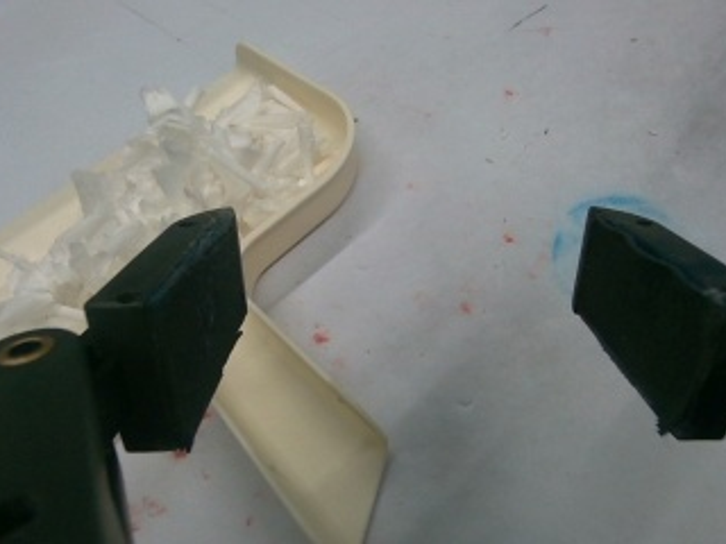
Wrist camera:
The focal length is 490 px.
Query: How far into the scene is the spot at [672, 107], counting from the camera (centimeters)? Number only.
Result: 17.8
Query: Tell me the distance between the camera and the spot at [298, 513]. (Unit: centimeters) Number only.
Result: 12.8
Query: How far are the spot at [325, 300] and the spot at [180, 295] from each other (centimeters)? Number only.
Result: 8.2
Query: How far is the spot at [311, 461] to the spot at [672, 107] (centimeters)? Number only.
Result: 17.7
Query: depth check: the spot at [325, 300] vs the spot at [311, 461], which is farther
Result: spot at [325, 300]
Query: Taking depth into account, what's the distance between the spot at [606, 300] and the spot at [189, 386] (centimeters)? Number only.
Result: 8.0
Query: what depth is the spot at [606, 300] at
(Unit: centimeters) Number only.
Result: 9.6
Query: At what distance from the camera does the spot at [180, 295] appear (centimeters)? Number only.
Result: 8.1
